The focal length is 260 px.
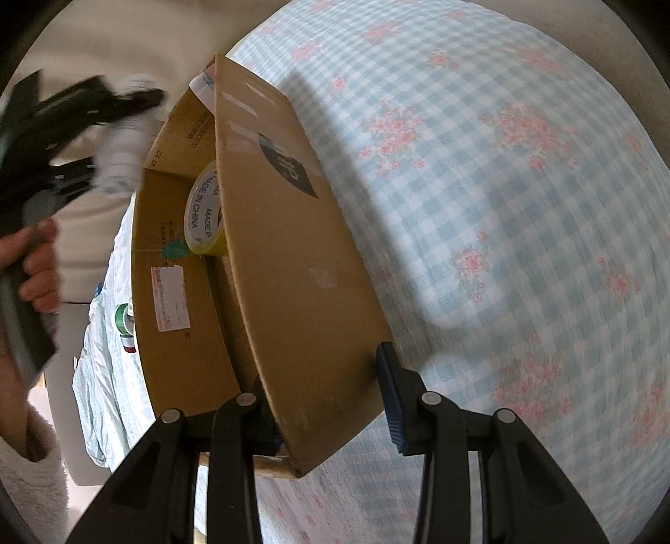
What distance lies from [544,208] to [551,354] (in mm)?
131

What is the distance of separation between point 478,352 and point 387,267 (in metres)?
0.12

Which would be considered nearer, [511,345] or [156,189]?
[511,345]

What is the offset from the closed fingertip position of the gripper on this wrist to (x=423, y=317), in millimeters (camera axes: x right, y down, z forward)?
(82, -4, 100)

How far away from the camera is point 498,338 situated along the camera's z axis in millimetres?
190

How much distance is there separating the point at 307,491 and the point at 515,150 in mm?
495

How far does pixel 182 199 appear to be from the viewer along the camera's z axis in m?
0.30

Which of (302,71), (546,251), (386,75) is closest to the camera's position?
(546,251)

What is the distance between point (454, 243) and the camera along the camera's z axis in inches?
8.54

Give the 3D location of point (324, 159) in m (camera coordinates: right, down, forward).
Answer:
(-0.013, -0.156, 0.303)

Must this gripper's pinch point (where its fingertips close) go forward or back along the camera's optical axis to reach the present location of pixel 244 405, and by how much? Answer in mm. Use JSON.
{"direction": "back", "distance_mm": 55}

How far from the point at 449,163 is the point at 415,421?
0.783 ft

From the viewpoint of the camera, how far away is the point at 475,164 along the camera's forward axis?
8.12 inches

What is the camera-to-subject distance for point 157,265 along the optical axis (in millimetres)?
228

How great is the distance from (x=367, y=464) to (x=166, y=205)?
40.7cm

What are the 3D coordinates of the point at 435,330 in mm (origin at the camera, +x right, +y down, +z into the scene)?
(93, 44, 223)

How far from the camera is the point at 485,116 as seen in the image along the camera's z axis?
0.650 ft

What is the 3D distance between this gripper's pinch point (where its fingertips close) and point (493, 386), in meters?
0.16

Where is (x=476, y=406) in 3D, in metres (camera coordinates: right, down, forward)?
(0.132, 0.115, 0.193)

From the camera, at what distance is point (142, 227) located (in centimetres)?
23.5

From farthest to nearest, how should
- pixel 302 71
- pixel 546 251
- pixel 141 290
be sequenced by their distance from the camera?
pixel 302 71 > pixel 141 290 > pixel 546 251

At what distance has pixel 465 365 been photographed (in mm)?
204

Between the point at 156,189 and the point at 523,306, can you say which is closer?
the point at 523,306

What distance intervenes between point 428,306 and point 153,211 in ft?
1.09

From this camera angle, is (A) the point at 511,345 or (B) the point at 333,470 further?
(B) the point at 333,470

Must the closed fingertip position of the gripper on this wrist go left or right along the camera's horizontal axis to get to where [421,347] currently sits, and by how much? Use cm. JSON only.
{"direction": "right", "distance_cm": 8.0}

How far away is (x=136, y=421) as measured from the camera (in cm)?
64.9
